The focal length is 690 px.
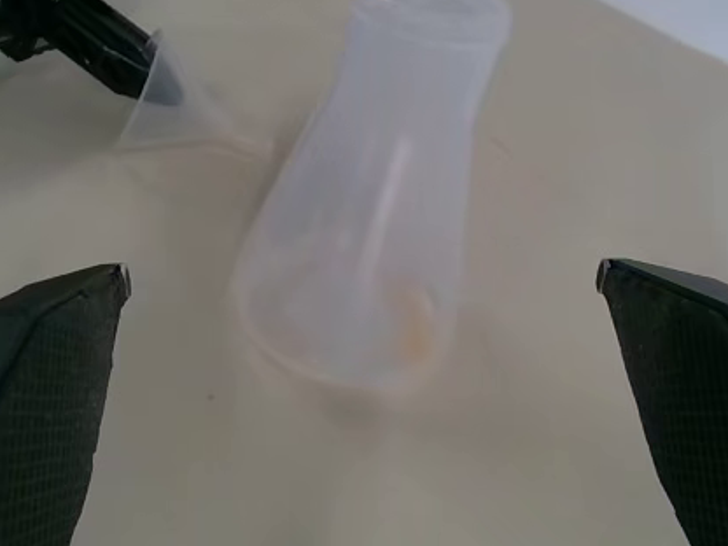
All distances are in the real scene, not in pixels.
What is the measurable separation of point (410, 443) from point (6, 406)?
170 mm

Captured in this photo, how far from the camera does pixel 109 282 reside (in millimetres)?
96

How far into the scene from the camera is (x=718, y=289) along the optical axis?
3.23 inches

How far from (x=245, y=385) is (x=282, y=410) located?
0.015 m

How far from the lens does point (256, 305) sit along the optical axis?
0.255m

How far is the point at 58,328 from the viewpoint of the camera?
0.076 metres

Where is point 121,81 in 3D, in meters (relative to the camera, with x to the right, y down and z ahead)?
(-0.115, -0.091, 0.319)

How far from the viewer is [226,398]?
0.222 m

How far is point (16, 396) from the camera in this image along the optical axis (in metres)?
0.065

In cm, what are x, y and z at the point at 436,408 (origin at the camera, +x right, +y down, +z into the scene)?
(2.4, 4.5, 23.4)

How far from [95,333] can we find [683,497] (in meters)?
0.075

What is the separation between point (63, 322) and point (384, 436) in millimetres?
156

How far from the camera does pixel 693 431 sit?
0.262 ft

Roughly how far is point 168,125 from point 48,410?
0.903ft

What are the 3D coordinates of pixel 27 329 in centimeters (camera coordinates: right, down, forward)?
(-3.5, 0.6, 7.0)

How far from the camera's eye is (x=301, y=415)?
0.222 meters

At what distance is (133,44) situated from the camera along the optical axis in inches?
12.43
